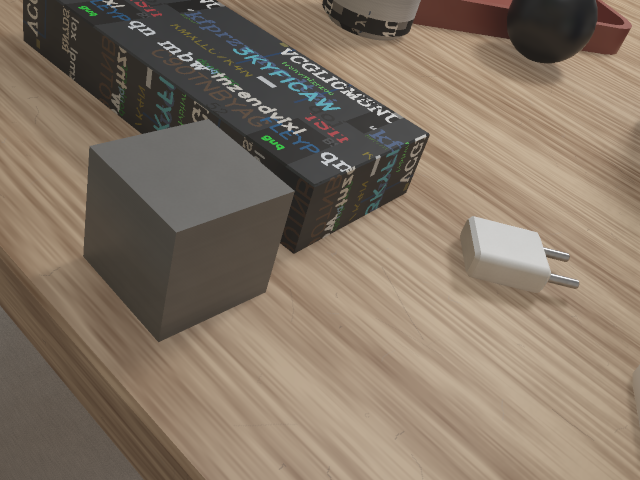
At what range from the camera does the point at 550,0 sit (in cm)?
49.8

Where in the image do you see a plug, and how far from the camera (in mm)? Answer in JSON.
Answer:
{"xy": [509, 256], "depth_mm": 298}

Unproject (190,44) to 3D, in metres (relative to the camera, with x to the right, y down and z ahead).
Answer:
(-0.062, -0.094, 0.328)

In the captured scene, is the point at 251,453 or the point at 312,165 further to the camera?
the point at 312,165

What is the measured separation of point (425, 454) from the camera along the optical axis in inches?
8.80

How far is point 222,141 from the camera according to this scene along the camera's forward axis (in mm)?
246

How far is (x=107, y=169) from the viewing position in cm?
21.9

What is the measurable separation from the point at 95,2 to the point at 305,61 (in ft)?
0.35

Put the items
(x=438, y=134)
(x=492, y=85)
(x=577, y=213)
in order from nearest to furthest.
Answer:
(x=577, y=213) < (x=438, y=134) < (x=492, y=85)

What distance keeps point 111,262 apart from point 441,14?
0.39 meters

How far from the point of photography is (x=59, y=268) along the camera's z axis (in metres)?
0.24

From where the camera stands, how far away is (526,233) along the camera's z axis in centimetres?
31.6

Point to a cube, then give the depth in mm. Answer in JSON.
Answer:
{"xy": [182, 224], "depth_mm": 205}

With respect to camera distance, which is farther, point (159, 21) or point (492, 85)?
point (492, 85)

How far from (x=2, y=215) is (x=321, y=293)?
0.12 m

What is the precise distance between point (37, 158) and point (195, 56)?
0.09m

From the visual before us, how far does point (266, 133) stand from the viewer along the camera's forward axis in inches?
11.14

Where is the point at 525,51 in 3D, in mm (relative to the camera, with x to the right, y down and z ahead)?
(158, -145, 527)

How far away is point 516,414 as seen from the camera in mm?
247
